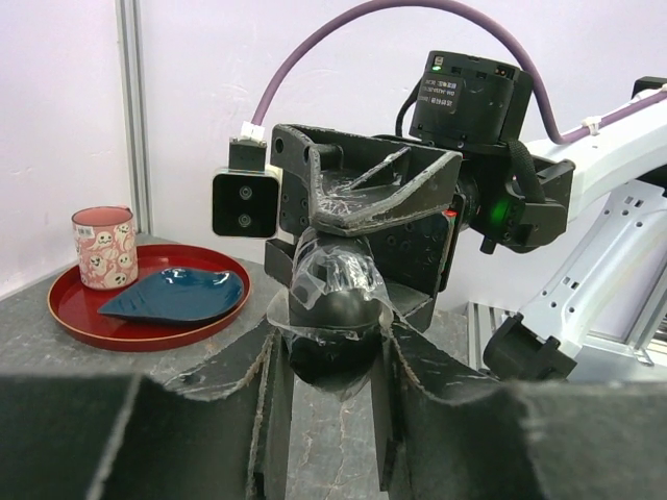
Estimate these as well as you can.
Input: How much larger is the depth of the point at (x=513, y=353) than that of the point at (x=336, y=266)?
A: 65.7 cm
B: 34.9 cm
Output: B
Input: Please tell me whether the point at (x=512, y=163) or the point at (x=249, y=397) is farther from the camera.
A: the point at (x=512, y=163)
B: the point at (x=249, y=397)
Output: A
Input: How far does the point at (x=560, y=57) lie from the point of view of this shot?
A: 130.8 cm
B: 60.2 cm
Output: B
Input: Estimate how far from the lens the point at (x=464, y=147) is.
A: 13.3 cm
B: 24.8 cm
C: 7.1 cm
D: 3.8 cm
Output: B
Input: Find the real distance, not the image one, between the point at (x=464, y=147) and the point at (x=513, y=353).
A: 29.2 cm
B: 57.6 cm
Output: A
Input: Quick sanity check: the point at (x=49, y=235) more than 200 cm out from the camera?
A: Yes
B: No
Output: B
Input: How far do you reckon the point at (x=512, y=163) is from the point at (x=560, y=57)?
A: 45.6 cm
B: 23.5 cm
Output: A
